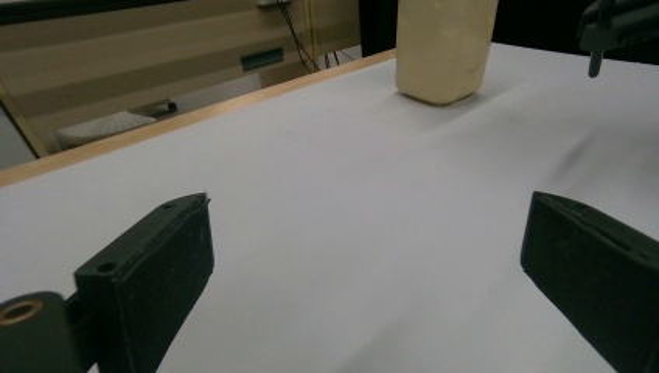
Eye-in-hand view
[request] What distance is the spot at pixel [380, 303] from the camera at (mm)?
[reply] 177 millimeters
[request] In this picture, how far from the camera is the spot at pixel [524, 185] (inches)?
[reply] 9.8 inches
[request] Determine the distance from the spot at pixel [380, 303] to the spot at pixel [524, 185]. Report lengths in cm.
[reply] 15.2 centimeters
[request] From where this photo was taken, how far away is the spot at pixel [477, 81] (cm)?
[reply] 38.0 centimeters
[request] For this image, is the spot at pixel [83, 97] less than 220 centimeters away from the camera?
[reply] yes
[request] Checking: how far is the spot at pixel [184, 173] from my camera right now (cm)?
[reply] 29.7 centimeters
